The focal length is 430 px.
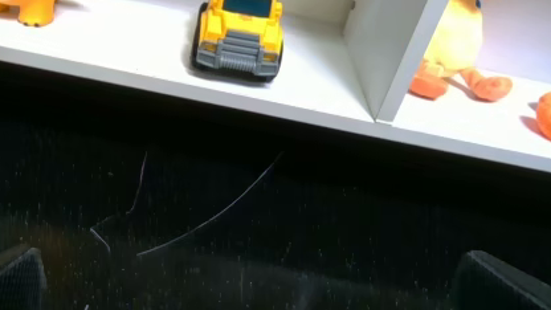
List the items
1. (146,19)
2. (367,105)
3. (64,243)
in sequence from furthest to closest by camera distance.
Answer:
(146,19)
(367,105)
(64,243)

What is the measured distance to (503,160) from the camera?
336 mm

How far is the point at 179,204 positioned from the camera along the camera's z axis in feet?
1.074

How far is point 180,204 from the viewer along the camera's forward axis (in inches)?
12.91

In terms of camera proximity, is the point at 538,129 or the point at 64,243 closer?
the point at 64,243

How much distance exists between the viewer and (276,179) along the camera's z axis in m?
0.387

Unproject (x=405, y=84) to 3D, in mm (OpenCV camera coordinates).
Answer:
(87, -48, 304)

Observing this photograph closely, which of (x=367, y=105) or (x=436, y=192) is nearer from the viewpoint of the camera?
(x=367, y=105)

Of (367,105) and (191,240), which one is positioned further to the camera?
(367,105)

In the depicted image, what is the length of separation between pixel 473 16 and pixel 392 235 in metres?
0.190

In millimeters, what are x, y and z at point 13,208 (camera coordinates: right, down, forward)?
(-183, 38, 280)

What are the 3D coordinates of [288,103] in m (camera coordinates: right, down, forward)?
(0.008, -0.036, 0.304)

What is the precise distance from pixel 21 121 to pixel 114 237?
16.0cm

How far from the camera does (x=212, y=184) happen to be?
0.357 meters

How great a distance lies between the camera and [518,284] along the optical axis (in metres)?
0.082

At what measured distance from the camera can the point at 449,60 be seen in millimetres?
374

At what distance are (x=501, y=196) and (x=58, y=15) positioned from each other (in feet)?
1.482

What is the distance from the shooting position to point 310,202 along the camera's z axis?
37.4cm

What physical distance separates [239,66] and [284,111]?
0.148 feet

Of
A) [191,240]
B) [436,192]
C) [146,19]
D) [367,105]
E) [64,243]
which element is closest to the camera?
[64,243]

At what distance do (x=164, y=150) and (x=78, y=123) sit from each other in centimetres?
8.4

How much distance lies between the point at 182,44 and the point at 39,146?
0.147m

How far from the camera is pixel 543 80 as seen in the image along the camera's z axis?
0.468m
